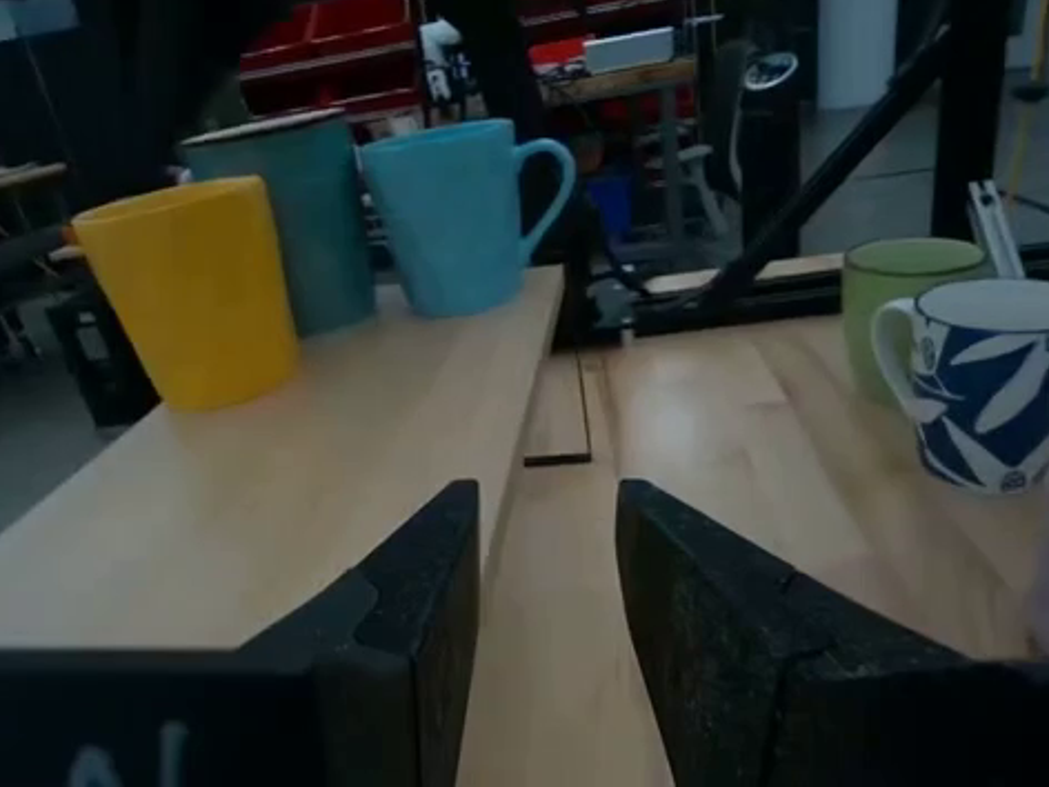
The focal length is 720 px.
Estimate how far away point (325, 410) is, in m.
0.311
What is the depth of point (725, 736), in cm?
7.0
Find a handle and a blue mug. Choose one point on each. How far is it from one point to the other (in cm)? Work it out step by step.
Handle: pixel (901, 307), depth ~ 43.8 cm
Blue mug: pixel (1005, 332), depth ~ 36.5 cm
Offset in the image plane ~ 2.5 cm
Depth offset = 43.8 - 36.5 = 7.3 cm
Straight-line distance = sqrt(offset in the image plane**2 + depth offset**2) = sqrt(2.5**2 + 7.3**2) = 7.7 cm
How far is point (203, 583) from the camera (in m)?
0.206
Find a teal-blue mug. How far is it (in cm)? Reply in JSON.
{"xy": [294, 150], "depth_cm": 37.5}
